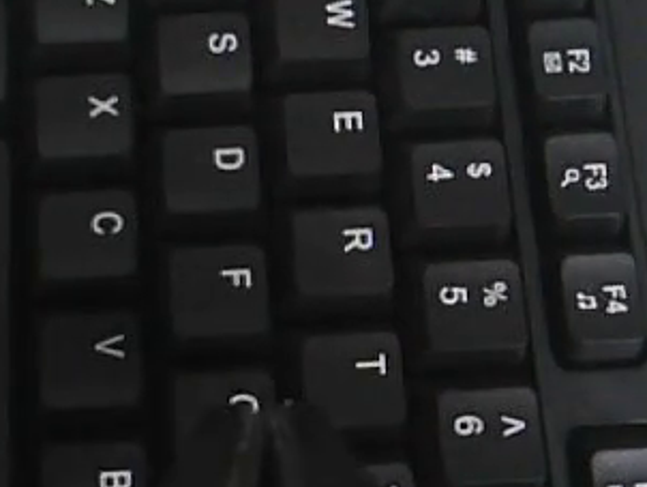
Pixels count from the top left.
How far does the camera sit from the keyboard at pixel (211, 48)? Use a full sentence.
From where the picture was taken, the keyboard at pixel (211, 48) is about 6.6 inches away.
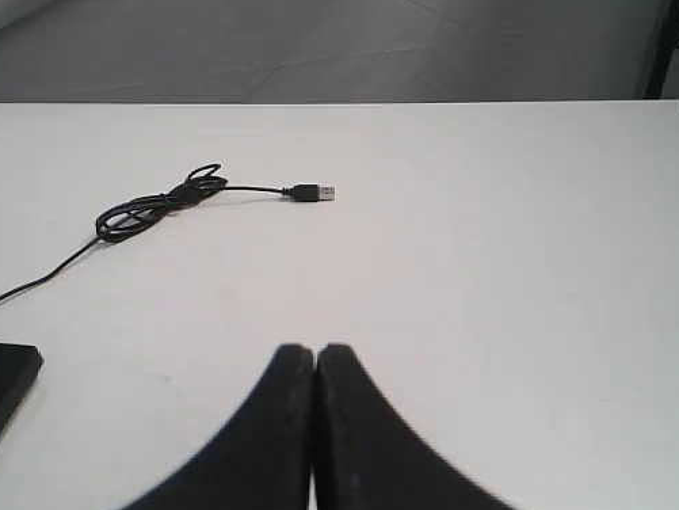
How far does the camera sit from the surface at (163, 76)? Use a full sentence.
From where the picture was taken, the surface at (163, 76) is about 41.1 inches away.
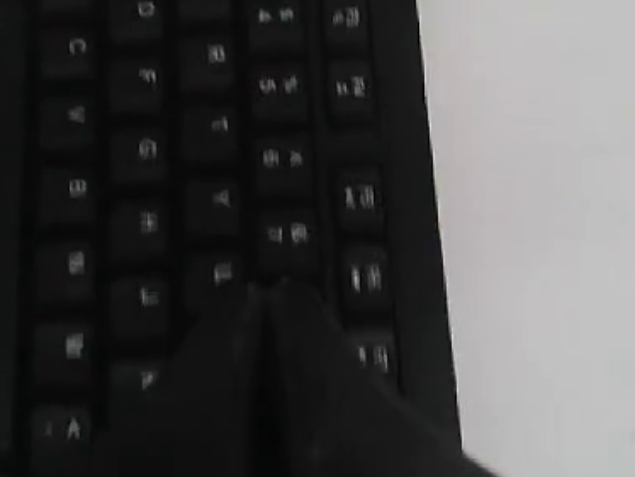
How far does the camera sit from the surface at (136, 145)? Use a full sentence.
From where the picture was taken, the surface at (136, 145) is about 8.6 inches away.
